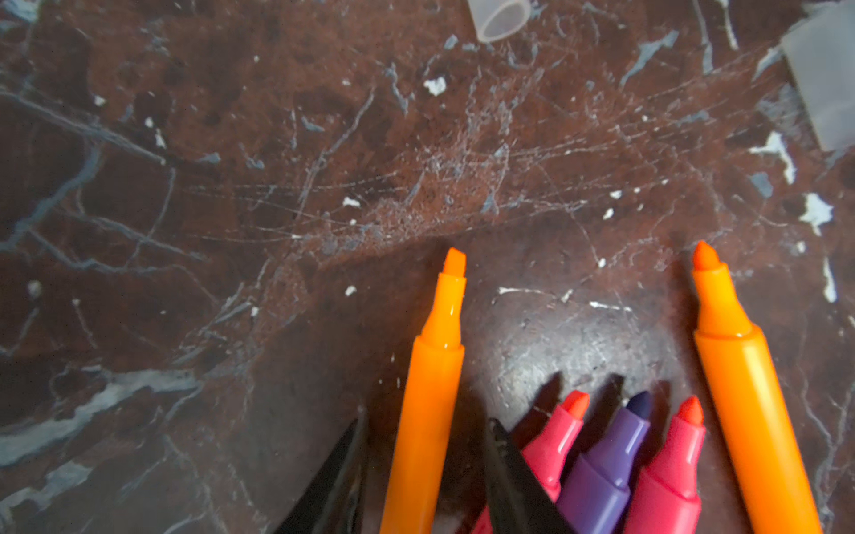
> With respect to the gripper, is the purple pen at pixel (595, 495) located on the left or on the right?
Right, that's it.
> Where does the orange pen at pixel (437, 349) sit laterally compared with the fingertips in centimetres?
Approximately 0.3 centimetres right.
> In the tool frame, what's the up-or-down component of the offset to the orange pen at pixel (437, 349) from the tool axis in centimetres?
You need 3.0 centimetres up.
> Need depth of the purple pen at pixel (595, 495) from the camera. Give it in centimetres.
Roughly 8.8 centimetres from the viewpoint.
